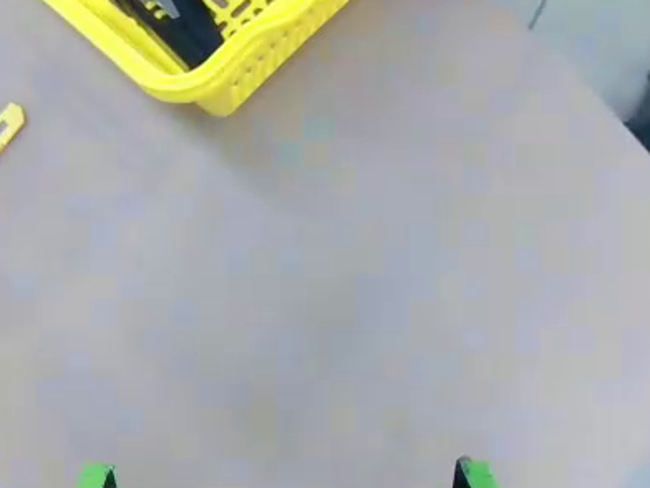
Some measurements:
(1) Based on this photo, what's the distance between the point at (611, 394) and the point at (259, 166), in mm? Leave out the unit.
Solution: 348
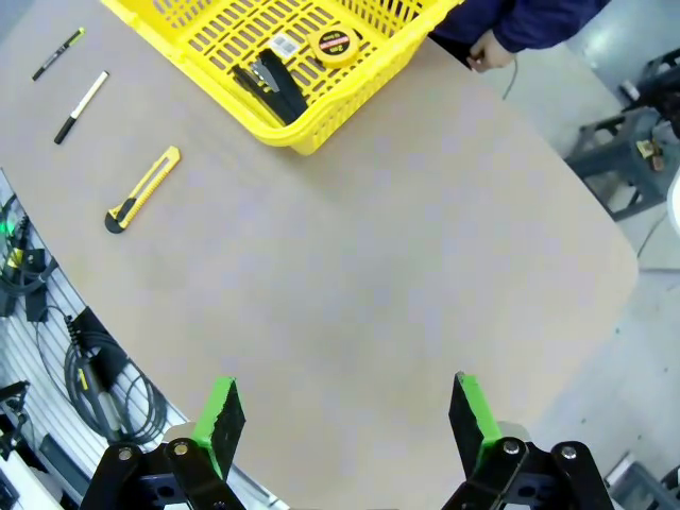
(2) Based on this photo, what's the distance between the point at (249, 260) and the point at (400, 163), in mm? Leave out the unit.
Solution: 219
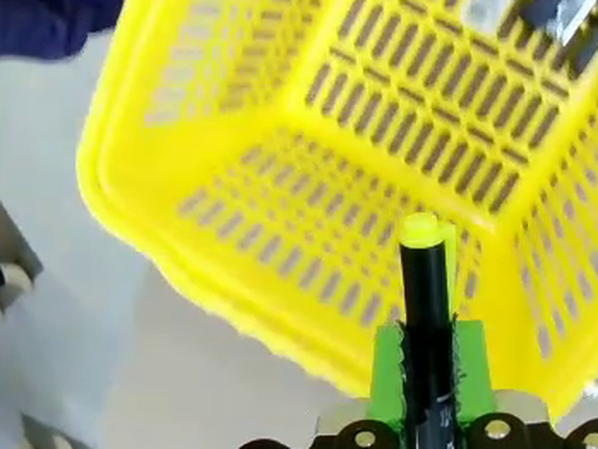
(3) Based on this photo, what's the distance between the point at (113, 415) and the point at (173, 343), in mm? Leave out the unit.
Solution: 140
